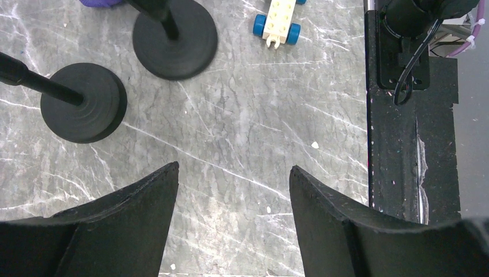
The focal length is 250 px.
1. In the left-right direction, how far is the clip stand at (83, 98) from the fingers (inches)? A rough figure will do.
left by 8 in
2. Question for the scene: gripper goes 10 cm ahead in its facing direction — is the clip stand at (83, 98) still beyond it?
yes
